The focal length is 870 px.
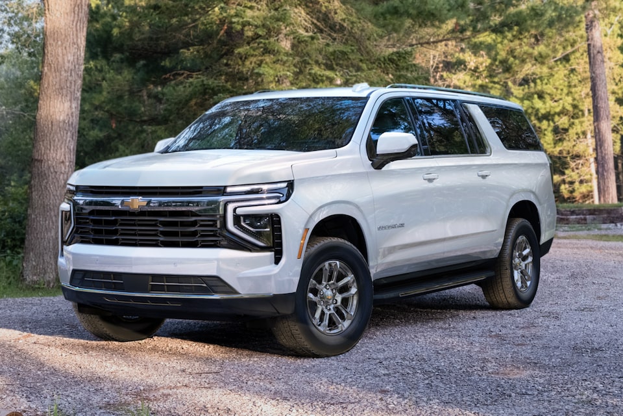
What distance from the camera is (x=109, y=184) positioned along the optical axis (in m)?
6.30

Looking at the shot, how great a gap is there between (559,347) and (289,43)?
1282 centimetres

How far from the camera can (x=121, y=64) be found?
2658 cm

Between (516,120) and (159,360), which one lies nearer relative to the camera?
(159,360)

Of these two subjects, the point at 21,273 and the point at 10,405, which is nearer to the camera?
the point at 10,405

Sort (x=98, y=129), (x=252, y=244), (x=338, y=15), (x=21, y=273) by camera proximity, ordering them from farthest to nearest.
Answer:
1. (x=98, y=129)
2. (x=338, y=15)
3. (x=21, y=273)
4. (x=252, y=244)

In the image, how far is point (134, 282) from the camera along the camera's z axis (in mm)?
6094

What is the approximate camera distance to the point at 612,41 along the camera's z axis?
47.8 m

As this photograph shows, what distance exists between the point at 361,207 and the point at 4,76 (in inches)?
1674

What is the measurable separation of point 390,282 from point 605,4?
2631 centimetres

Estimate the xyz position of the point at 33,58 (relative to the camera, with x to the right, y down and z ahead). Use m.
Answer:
(-12.99, -6.99, 40.81)

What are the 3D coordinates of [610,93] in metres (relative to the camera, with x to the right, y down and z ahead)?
(17.24, -6.59, 50.28)

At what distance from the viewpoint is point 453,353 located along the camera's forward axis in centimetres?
662

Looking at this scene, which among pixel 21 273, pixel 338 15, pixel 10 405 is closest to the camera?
pixel 10 405

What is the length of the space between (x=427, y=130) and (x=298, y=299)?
2.49m

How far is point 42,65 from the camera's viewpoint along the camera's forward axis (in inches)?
506

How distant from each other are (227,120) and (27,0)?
101 ft

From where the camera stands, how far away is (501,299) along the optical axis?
8938mm

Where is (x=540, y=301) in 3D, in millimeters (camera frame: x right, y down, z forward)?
(2540, 1038, 9672)

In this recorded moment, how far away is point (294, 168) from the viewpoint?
20.4 feet

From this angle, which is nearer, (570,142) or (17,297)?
(17,297)

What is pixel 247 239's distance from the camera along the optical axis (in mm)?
5918

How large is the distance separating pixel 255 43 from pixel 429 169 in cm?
1149
